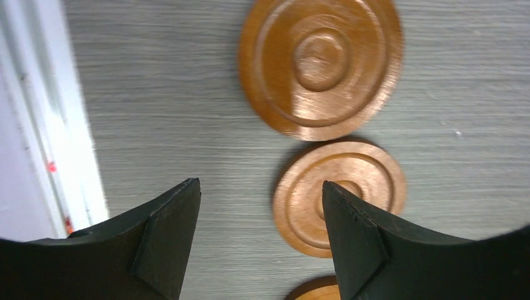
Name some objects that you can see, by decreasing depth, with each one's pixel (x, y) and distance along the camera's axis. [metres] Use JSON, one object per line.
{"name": "round brown wooden coaster", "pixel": [364, 169], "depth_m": 0.209}
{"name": "round brown wooden coaster", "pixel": [315, 70], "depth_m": 0.181}
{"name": "white plastic frame", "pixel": [38, 67], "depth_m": 0.175}

